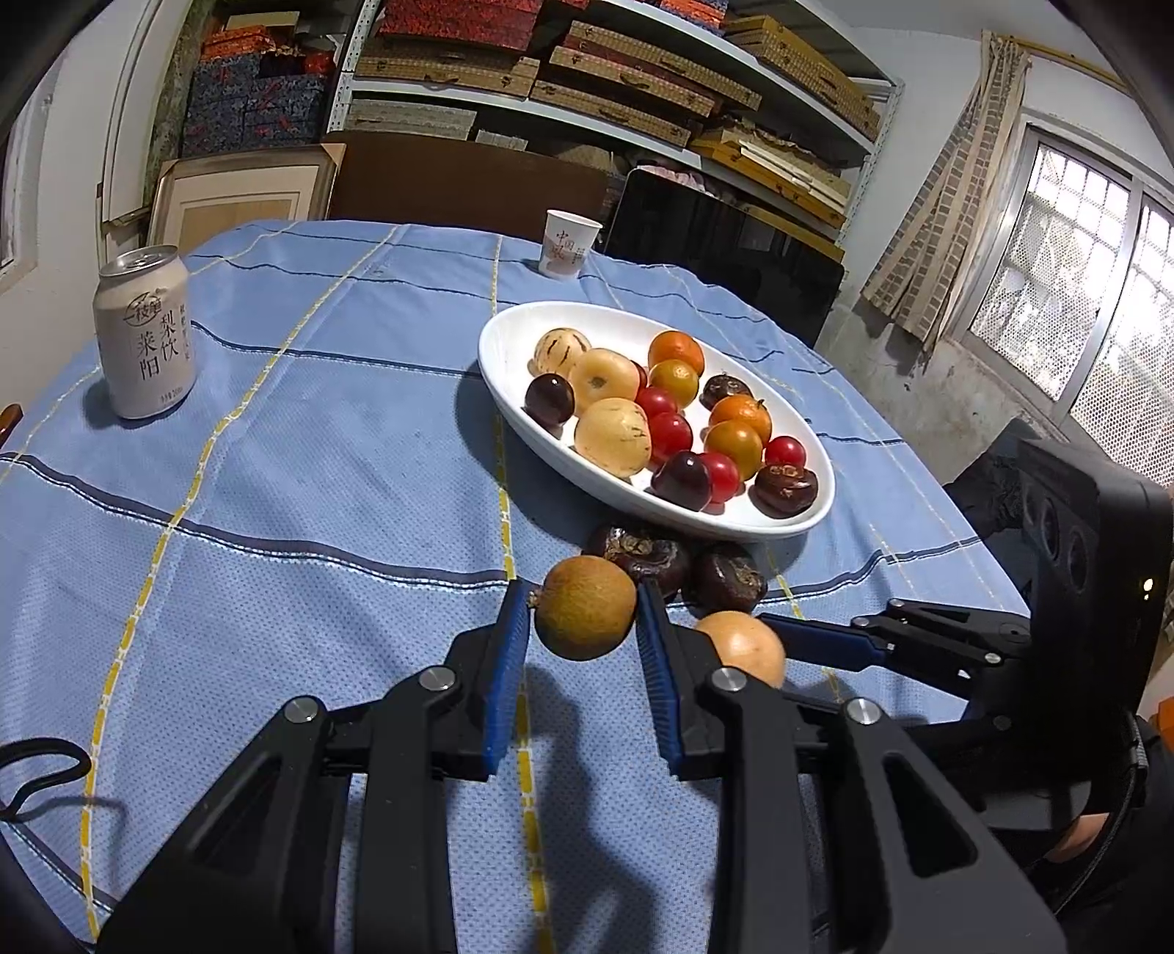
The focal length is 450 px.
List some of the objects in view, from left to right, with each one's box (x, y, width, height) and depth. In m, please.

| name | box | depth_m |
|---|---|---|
| white oval plate | [478, 302, 357, 238] | 0.292 |
| dark purple grape | [525, 374, 50, 55] | 0.238 |
| white paper cup | [539, 209, 63, 70] | 0.498 |
| red cherry tomato | [635, 387, 43, 35] | 0.280 |
| red cherry tomato | [649, 411, 44, 55] | 0.255 |
| dark purple grape | [651, 451, 61, 60] | 0.217 |
| red cherry tomato | [699, 451, 42, 53] | 0.243 |
| dark purple grape | [749, 465, 69, 53] | 0.256 |
| red cherry tomato | [765, 436, 42, 32] | 0.290 |

